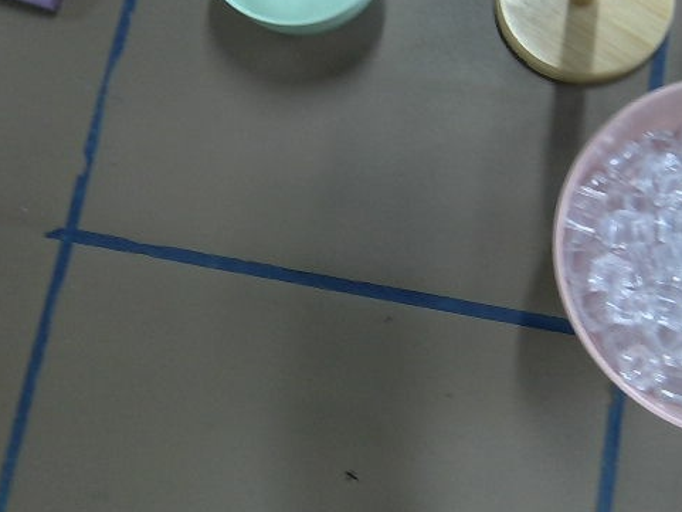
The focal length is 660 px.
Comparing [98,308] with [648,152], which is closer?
[648,152]

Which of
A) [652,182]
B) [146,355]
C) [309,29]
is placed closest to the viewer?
[652,182]

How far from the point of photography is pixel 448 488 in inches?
17.40

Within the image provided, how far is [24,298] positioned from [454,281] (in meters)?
0.311

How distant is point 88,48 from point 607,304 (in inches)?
16.61

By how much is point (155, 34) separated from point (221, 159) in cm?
11.5

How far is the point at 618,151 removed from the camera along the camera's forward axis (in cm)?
38.8

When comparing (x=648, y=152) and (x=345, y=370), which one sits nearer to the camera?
(x=648, y=152)

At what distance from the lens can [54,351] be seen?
48.6 cm

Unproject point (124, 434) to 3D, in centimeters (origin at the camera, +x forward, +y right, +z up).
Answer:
(47.3, -15.0, -12.4)

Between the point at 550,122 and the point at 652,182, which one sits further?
the point at 550,122

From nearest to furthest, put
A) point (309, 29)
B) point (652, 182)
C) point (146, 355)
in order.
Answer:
point (652, 182) < point (309, 29) < point (146, 355)

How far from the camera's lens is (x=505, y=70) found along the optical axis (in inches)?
18.58

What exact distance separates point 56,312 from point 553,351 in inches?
13.97

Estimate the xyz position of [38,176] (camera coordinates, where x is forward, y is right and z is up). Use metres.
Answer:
(0.505, -0.226, 0.060)

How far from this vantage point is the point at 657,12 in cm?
45.4

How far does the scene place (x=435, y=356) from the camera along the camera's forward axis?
1.489 feet

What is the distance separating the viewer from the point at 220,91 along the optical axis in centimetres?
49.7

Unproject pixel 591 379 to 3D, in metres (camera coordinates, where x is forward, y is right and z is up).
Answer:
(0.439, 0.170, -0.084)

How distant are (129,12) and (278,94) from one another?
0.138 metres

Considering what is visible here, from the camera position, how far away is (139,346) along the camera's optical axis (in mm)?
480

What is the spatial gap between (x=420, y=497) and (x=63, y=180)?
1.131ft

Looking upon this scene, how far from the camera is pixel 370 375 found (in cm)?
45.8
